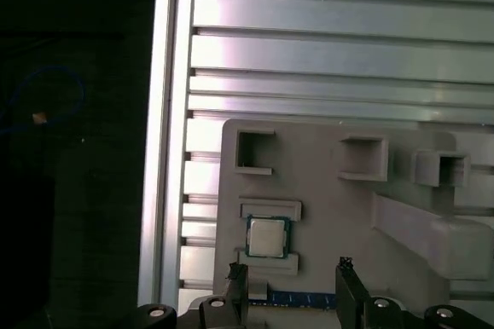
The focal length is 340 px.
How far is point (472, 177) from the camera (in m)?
0.318
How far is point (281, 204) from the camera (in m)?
0.297
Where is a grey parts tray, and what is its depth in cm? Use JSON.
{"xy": [363, 193], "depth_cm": 30.9}
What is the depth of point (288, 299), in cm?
29.1
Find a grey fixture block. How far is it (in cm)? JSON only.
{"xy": [288, 209], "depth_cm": 29.8}
